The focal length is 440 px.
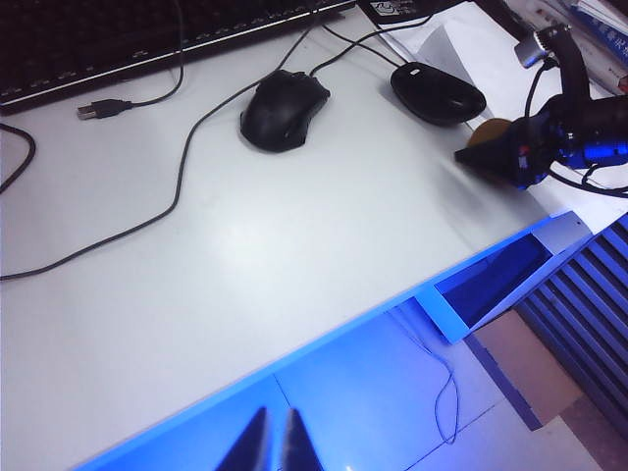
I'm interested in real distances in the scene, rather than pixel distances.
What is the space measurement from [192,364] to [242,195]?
0.150 metres

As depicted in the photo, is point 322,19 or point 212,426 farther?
point 212,426

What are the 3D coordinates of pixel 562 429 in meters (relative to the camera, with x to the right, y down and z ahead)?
(0.608, 0.488, 1.132)

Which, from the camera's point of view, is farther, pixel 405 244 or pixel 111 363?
pixel 405 244

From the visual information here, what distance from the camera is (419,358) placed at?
115.7cm

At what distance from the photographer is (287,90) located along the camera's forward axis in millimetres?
425

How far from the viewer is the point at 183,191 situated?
374 mm

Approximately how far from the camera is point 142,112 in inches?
16.37

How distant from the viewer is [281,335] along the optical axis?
31.9 centimetres

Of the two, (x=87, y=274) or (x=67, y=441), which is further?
(x=87, y=274)

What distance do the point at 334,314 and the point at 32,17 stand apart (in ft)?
1.236

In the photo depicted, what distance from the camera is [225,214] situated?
0.369 metres

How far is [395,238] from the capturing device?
1.288 feet

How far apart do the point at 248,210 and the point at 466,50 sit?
413mm

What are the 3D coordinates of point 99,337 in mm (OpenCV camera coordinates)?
(-145, 66, 292)

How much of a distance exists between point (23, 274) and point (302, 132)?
0.255 meters

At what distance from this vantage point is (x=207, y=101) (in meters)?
0.443
